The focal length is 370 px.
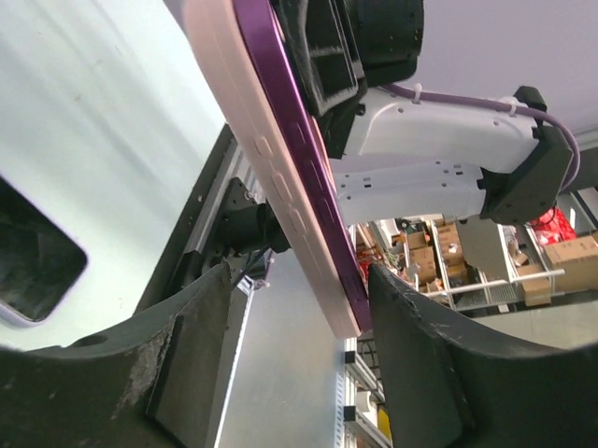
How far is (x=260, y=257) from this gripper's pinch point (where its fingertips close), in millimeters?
398

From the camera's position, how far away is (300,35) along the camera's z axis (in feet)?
0.486

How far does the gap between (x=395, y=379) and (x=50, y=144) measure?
0.348 m

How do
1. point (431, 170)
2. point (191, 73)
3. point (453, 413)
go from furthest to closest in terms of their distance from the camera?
point (191, 73)
point (431, 170)
point (453, 413)

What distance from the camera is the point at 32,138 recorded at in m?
0.305

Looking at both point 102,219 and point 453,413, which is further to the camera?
point 102,219

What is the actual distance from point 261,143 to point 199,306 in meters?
0.049

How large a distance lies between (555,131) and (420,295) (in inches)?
12.83

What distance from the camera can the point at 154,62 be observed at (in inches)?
18.91

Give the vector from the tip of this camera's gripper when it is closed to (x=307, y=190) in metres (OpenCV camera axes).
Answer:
(0.004, -0.028, -0.041)

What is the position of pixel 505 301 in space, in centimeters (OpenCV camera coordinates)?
(231.7, 85.9, 414.0)

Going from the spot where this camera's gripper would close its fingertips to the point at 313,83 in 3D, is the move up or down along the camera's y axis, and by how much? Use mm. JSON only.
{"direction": "up", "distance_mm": 74}

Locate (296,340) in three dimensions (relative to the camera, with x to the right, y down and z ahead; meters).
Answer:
(-0.010, 0.199, 0.640)

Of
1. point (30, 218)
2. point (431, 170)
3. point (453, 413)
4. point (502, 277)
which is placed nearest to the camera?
point (453, 413)

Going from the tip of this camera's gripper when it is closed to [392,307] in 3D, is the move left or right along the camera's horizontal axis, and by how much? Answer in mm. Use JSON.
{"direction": "right", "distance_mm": 28}

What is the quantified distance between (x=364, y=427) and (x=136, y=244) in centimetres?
62.9

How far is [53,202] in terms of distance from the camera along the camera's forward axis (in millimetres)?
308

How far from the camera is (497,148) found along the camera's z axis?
1.138 ft

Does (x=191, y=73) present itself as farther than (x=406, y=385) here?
Yes

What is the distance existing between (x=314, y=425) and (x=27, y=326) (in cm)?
50.1

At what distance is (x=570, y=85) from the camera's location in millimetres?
632

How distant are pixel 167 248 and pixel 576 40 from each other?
0.688 metres

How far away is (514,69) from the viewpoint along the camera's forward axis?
2.026ft

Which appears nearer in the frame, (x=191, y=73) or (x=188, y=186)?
(x=188, y=186)

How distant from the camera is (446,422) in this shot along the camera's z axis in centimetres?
7.0

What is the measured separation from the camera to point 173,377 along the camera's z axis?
0.272ft

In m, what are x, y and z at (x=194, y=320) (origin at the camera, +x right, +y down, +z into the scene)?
(-0.029, 0.026, 0.099)
